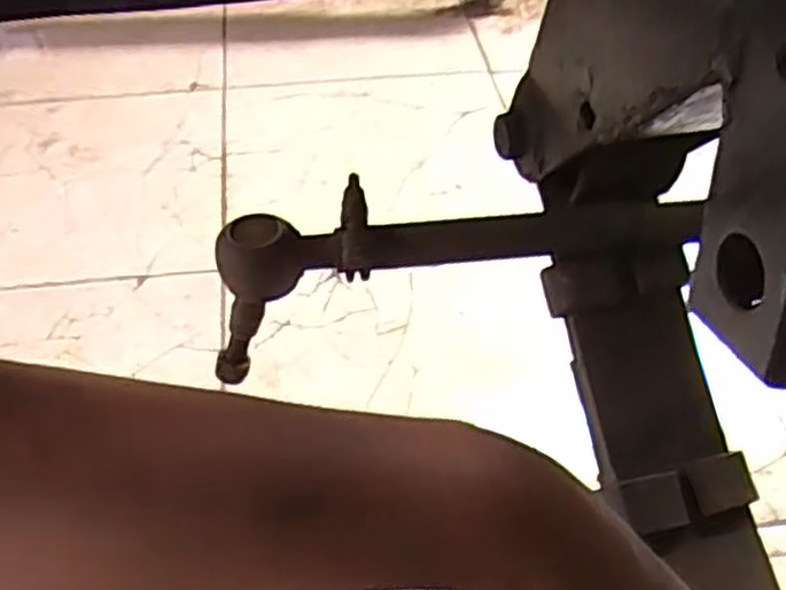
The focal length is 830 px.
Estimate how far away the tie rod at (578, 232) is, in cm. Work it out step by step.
Opposite edges: (218, 352), (702, 203)
True size ≈ 25.6 cm
Size in pixels = √((702 − 218)² + (352 − 203)²) = 506 px
Depth = focal length × true size ÷ size in pixels = 830 × 25.6 ÷ 506 = 42.0 cm
